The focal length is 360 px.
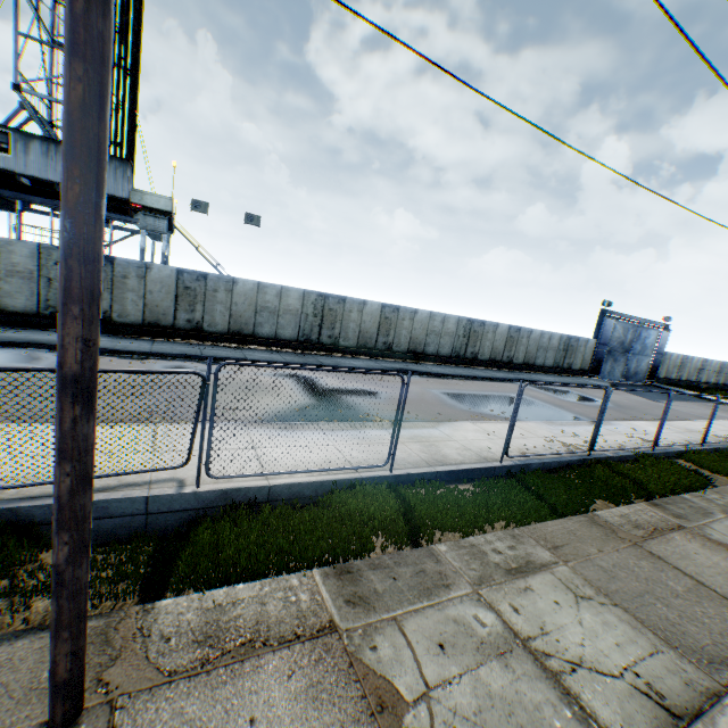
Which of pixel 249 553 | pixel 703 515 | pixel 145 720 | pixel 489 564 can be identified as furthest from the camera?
pixel 703 515

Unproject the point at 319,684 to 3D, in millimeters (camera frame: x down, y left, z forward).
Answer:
(2948, 414, 3352)

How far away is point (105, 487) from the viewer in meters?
5.62

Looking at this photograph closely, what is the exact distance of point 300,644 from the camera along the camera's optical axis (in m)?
3.70

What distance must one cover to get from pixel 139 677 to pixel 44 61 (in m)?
32.2

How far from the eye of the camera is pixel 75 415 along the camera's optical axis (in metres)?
2.31

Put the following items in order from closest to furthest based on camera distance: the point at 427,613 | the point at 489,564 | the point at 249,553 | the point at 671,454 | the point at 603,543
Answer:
the point at 427,613
the point at 249,553
the point at 489,564
the point at 603,543
the point at 671,454

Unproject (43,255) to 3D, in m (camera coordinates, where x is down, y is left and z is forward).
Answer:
(-4.37, 12.89, 14.66)

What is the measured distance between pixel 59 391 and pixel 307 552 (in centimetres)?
397

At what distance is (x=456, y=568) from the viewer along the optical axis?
17.1 ft

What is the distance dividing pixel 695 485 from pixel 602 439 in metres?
3.24

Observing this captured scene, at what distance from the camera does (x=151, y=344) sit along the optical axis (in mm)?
15836

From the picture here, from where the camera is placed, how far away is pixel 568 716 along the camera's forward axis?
3.46 metres

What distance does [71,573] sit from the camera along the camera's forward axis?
2520mm

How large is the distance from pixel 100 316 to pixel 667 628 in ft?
23.6

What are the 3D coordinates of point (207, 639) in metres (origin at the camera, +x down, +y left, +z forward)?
(2.71, 1.54, 3.58)

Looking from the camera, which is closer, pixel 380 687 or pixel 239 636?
pixel 380 687

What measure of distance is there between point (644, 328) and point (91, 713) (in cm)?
4396

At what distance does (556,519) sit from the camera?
718cm

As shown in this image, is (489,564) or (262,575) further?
(489,564)

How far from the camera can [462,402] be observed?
16031 millimetres

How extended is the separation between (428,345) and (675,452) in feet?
45.0

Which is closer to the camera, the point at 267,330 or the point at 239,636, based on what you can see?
the point at 239,636
